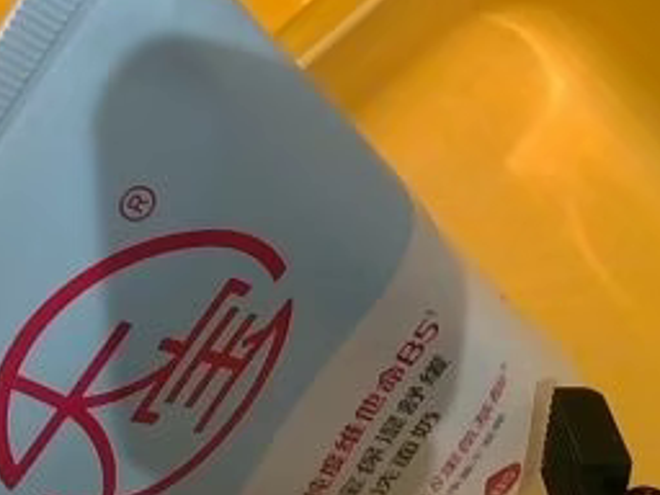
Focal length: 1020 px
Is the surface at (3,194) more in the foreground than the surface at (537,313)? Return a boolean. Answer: true
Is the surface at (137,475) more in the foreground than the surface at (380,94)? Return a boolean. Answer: true
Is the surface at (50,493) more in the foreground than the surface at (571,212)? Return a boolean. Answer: true
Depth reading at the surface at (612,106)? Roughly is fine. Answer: ~265 millimetres
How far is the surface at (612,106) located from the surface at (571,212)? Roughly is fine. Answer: ~30 millimetres
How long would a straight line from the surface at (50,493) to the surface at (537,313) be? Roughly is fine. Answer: ~169 millimetres
